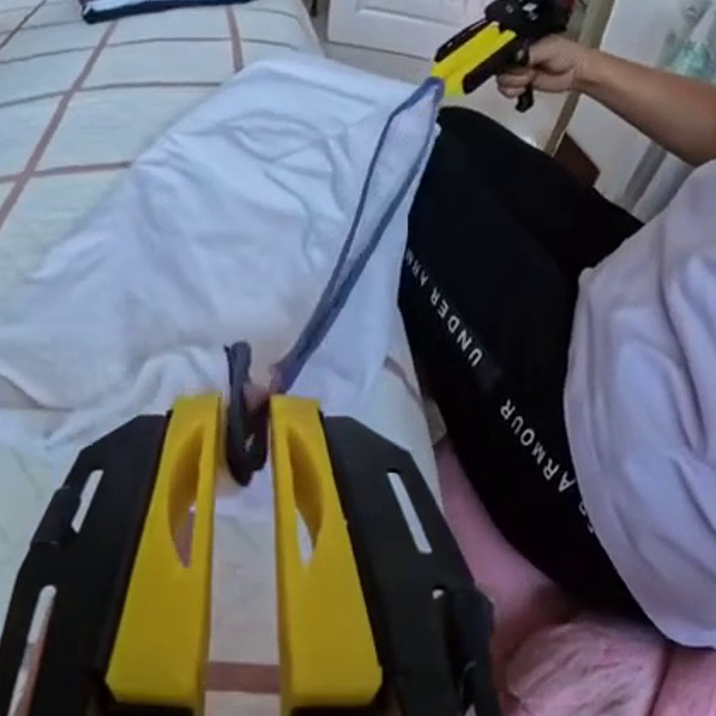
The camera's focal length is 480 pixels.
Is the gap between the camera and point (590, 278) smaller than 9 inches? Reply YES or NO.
NO
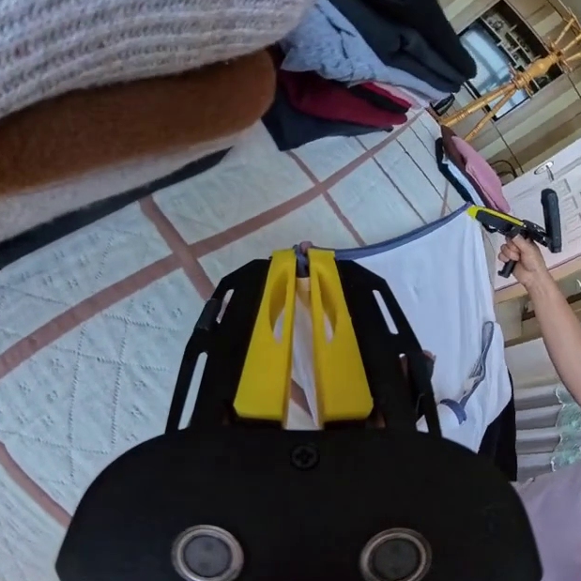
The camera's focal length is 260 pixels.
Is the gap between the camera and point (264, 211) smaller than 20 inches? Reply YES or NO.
YES
